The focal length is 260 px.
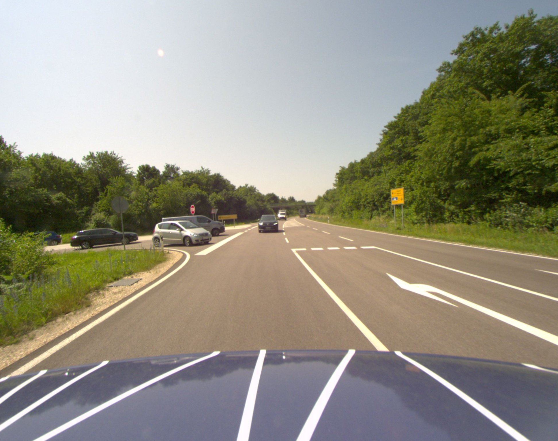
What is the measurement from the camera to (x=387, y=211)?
102 feet

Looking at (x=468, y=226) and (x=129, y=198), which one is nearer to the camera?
(x=468, y=226)

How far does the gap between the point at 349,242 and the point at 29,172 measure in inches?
1696

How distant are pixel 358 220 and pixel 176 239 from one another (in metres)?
28.1

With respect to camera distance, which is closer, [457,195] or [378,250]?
[378,250]

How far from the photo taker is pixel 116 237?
19.6 metres

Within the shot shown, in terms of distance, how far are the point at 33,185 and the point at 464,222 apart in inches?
2018

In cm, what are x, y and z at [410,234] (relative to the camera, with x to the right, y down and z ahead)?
(910, 95, 1899)

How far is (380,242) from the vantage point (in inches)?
582

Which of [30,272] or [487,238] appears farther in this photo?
[487,238]

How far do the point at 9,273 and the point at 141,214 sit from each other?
1322 inches

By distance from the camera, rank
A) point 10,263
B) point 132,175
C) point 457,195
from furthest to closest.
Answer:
point 132,175 > point 457,195 > point 10,263

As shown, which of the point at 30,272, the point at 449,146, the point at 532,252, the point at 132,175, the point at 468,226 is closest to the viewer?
the point at 30,272

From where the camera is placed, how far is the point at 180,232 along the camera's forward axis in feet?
49.9

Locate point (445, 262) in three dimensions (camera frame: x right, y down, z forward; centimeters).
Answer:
(526, 133, 877)

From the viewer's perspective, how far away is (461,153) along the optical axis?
57.5 feet

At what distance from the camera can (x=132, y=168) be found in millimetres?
52637

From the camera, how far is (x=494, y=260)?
8879 millimetres

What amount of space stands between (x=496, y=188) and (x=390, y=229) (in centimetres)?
753

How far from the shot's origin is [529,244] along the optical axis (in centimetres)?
1086

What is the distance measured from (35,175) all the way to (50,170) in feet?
14.6

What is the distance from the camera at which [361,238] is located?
16.9 meters

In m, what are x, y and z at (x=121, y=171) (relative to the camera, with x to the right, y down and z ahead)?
(-29.35, -8.95, 46.63)
